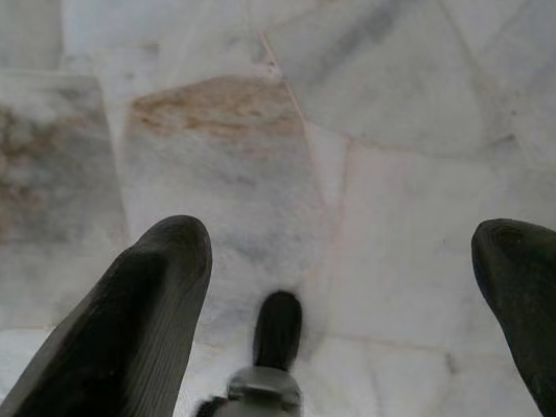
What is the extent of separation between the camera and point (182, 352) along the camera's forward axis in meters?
0.08

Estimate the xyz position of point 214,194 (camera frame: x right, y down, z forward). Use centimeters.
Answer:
(-10.6, -2.2, 70.2)

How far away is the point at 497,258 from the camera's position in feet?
0.29

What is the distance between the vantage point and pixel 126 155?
0.71 metres

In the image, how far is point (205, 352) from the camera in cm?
67.4

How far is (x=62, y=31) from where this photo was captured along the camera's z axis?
744mm

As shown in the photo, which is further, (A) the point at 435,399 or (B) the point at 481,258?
(A) the point at 435,399

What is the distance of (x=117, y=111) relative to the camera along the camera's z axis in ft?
2.37

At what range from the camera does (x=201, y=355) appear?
2.207 ft

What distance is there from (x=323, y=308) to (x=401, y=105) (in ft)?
1.23

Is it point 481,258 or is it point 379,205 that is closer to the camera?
point 481,258

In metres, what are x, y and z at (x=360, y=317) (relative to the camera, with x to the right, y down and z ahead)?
(0.132, 0.176, 0.679)

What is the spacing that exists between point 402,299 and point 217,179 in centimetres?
36.2

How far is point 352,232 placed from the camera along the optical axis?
0.69m

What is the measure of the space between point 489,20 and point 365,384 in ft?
2.22

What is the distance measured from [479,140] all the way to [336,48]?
297 millimetres

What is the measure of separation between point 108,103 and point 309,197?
383mm

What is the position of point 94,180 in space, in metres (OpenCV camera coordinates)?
(-0.309, -0.047, 0.707)

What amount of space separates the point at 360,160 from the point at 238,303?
31.1cm

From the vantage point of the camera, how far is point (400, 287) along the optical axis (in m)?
0.69
